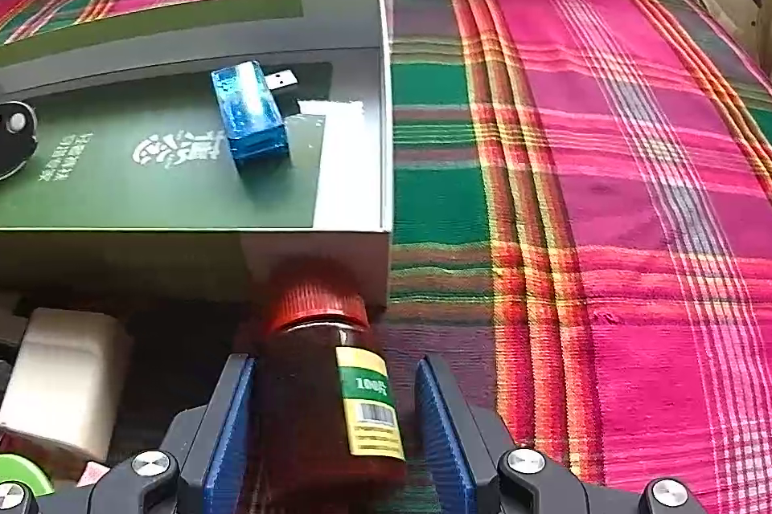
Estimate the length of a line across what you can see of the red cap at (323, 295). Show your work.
Actual size ≈ 2.2 cm
Edges: (270, 299), (358, 294)
Apparent size = √((358 - 270)² + (299 - 294)²) = 88 px
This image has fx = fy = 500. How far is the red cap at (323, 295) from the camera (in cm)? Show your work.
Distance from the camera = focal length × actual size / apparent size = 500 × 2.2 / 88 = 12.5 cm
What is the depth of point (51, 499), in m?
0.069
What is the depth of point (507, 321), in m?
0.138
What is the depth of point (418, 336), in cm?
13.8
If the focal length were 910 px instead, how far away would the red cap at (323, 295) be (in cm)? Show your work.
Distance from the camera = focal length × actual size / apparent size = 910 × 2.2 / 88 = 22.8 cm
